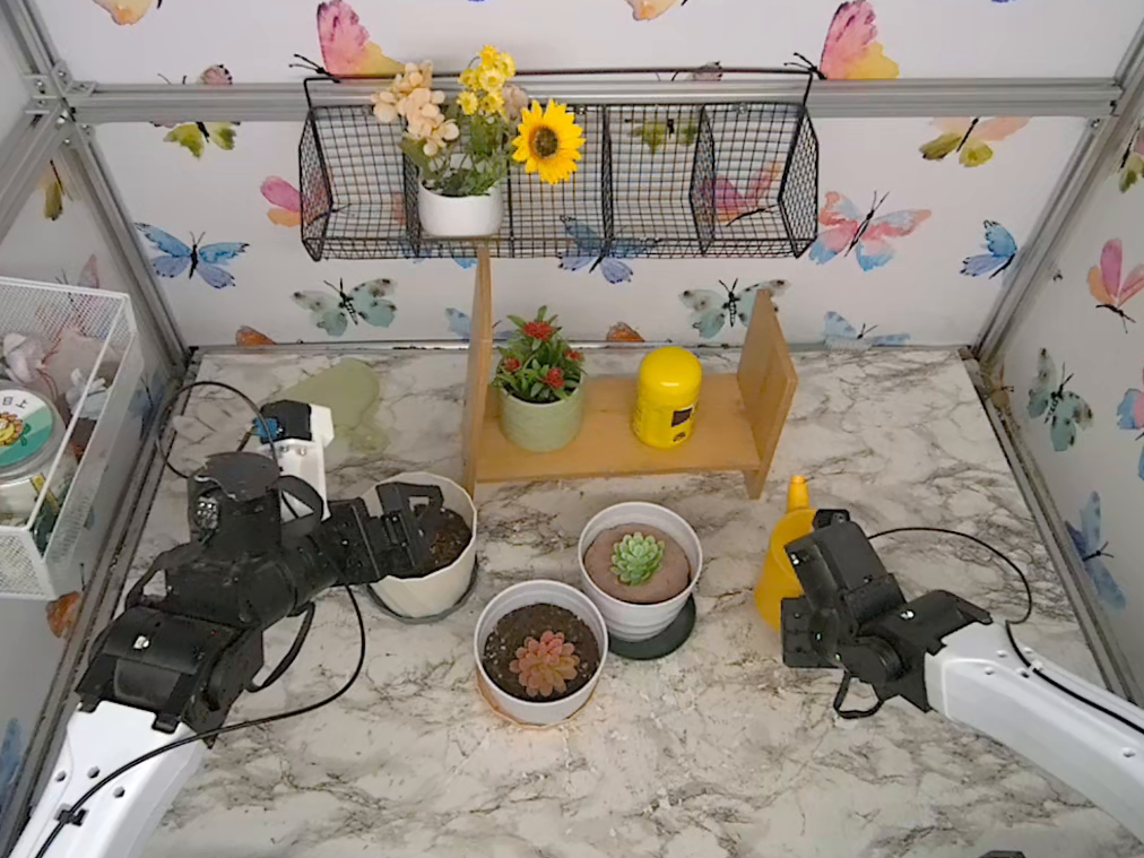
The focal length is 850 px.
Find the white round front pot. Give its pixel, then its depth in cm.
(542, 643), 83.4 cm
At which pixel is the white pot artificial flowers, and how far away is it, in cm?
(467, 141), 88.5 cm
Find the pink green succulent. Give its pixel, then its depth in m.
(543, 664), 0.824 m
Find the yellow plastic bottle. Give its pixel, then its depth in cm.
(669, 379), 95.9 cm
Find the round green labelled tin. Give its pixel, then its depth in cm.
(5, 431), 66.7 cm
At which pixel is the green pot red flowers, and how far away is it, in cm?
(539, 375), 93.8 cm
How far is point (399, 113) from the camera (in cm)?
85.2
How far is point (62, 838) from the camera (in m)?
0.432
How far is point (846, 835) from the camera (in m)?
0.825
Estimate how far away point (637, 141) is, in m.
0.971
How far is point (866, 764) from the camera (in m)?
0.865
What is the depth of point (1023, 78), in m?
0.959
